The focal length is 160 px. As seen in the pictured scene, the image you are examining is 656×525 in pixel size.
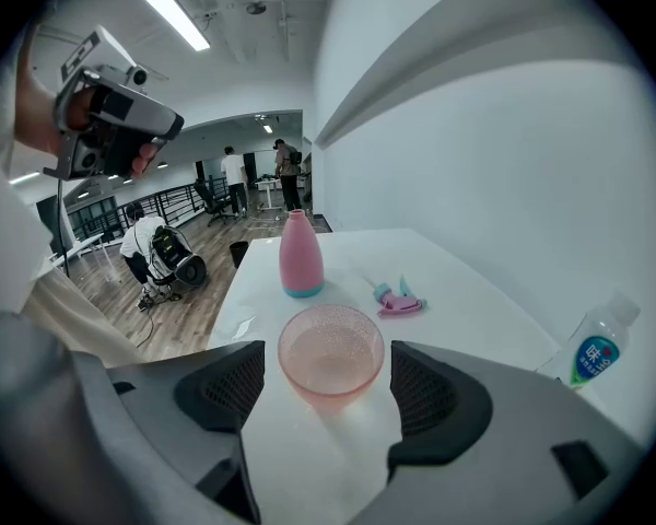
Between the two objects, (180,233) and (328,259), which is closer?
(328,259)

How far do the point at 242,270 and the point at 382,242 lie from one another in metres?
0.41

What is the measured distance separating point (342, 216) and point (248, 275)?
1.67m

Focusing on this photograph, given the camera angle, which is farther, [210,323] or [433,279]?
[210,323]

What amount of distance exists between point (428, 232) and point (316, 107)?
277.2 cm

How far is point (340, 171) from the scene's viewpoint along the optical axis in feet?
5.90

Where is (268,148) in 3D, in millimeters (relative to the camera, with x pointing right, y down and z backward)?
(-1847, -3593, -4438)

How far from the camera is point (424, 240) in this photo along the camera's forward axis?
53.8 centimetres

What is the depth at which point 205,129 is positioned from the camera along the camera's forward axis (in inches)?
134.76

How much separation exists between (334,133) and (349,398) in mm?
2542

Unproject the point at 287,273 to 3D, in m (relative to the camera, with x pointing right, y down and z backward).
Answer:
(-0.070, 0.020, -0.280)

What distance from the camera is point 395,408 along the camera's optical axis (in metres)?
0.14

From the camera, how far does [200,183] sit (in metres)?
2.73

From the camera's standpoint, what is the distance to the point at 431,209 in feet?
1.82

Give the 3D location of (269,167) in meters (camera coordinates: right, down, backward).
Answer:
(-1.834, -2.999, -4.674)

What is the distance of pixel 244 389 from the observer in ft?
0.21

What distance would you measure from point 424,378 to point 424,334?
21.2cm

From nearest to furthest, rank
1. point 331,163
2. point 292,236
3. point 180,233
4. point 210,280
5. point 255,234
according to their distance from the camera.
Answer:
point 292,236 < point 180,233 < point 210,280 < point 331,163 < point 255,234

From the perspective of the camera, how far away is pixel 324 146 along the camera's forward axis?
265.1 cm

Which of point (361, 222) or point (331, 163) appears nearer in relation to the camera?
point (361, 222)

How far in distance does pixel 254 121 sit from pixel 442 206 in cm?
589.6

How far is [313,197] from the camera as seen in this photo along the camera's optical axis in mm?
3346

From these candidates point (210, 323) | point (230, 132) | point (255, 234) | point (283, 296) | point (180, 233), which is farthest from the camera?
point (230, 132)
